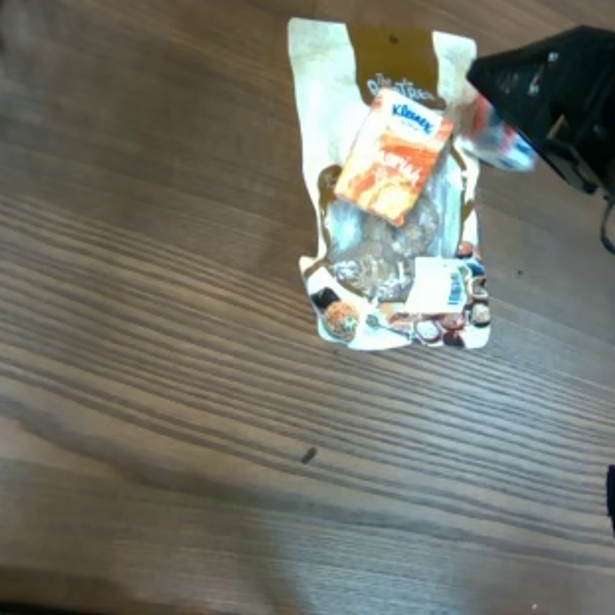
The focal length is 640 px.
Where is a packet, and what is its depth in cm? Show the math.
Pixel: (396, 271)
Endpoints: (382, 30), (397, 346)
Apparent size = sqrt((397 - 382)^2 + (346 - 30)^2) = 316 px
True size ≈ 22.2 cm
Distance = focal length * true size / apparent size = 640 * 22.2 / 316 = 45.0 cm
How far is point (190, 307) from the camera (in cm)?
41.5
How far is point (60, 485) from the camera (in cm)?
39.1
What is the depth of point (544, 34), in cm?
50.5
